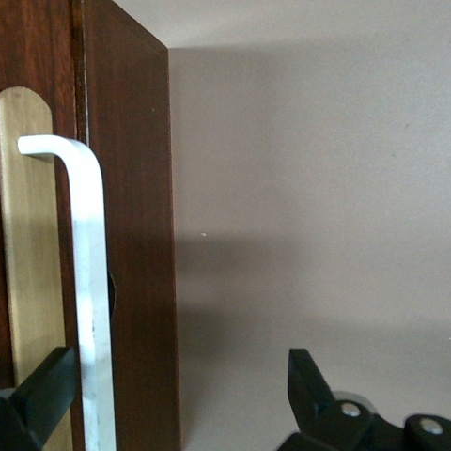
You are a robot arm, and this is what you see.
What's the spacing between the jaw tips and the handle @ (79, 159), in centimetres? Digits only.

10.0

